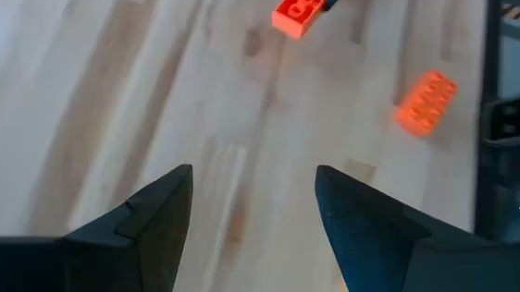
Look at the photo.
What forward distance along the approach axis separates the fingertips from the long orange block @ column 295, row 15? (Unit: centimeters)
Along the tool axis, the long orange block @ column 295, row 15 sits beyond the tool tip by 18.1 cm.

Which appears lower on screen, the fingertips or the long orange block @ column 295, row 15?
In the photo, the fingertips appear lower than the long orange block @ column 295, row 15.

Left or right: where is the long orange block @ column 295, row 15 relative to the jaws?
Horizontally, the long orange block @ column 295, row 15 is offset from the gripper to the right.

